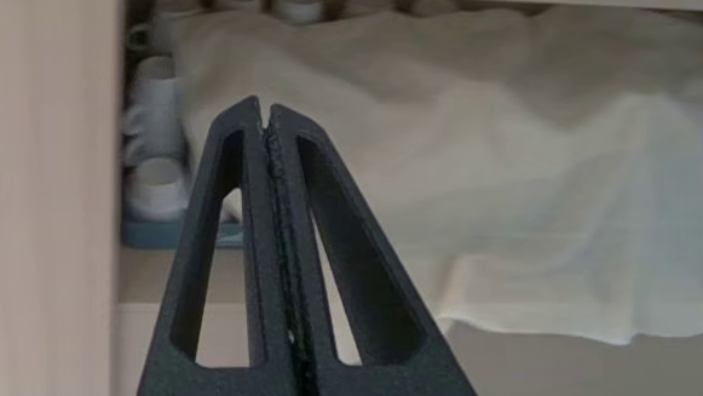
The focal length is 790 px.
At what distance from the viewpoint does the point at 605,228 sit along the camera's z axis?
0.98m

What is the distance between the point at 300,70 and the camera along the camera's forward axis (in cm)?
88.4

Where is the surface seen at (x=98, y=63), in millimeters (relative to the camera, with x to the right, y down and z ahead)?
(-204, -110, 616)

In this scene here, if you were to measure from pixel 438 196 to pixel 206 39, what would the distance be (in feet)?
1.04

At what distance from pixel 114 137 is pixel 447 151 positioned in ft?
1.28

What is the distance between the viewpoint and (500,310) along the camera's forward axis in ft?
3.14

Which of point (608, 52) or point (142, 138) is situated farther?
point (608, 52)

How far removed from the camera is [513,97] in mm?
911

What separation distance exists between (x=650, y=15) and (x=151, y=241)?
68.5 cm

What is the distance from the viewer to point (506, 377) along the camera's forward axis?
3.515 feet

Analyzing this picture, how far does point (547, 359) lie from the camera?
3.468 ft

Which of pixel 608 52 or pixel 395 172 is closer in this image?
pixel 395 172

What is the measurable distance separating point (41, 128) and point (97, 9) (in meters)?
0.13

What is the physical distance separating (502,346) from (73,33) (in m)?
0.66

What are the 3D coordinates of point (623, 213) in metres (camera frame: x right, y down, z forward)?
(0.303, 0.016, 0.976)

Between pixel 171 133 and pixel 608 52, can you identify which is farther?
pixel 608 52

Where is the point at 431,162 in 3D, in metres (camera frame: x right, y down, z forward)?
(0.085, -0.040, 0.910)

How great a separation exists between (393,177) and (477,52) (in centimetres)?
17.9

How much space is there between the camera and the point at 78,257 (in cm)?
75.7

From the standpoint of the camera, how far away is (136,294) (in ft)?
2.79

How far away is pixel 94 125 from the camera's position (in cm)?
65.6
